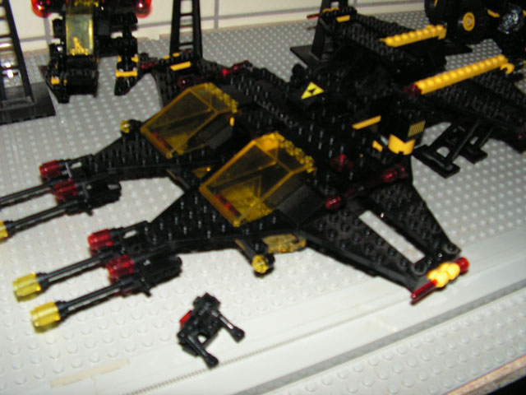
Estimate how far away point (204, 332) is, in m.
0.229
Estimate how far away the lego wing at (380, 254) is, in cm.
27.3
